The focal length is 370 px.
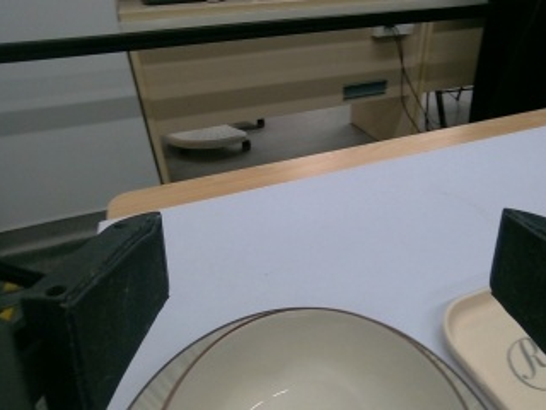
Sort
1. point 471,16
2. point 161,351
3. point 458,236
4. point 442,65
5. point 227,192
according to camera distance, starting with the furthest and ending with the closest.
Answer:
point 442,65 → point 471,16 → point 227,192 → point 458,236 → point 161,351

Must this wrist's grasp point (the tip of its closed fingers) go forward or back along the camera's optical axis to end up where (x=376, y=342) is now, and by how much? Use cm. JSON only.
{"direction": "forward", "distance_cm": 10.2}

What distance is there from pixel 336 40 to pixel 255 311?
1323 millimetres

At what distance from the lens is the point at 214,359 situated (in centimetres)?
21.4

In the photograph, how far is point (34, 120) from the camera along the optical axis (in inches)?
45.10

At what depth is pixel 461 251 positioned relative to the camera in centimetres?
31.1

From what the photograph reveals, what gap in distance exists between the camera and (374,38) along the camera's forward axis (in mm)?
1416

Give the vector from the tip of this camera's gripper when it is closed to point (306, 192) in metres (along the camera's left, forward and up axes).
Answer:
(-0.022, 0.296, 0.022)

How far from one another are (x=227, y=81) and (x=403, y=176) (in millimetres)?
1031

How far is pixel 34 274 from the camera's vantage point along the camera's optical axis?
3.667 feet

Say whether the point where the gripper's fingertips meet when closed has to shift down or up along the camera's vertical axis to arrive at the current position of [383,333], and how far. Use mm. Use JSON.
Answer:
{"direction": "down", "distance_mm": 68}

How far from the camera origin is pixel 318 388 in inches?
8.35

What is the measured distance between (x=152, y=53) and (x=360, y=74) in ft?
2.596

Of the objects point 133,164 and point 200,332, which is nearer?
point 200,332

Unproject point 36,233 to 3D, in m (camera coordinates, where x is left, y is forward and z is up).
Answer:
(0.803, 1.292, -0.096)

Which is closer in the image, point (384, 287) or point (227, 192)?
point (384, 287)

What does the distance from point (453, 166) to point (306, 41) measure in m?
1.053

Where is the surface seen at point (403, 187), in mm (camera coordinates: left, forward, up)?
(-146, 408, 20)

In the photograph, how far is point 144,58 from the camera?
1.194m

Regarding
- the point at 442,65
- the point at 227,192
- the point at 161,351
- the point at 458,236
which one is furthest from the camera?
the point at 442,65

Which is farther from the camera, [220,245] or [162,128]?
[162,128]

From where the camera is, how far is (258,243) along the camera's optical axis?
33.8 centimetres

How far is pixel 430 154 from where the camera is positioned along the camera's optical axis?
1.550 ft

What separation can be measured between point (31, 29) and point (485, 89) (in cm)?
157.1

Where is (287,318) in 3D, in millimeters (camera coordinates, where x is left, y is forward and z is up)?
(-9, 226, -69)

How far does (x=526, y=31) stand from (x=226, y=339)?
4.966 ft

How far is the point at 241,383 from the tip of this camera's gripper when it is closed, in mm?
143
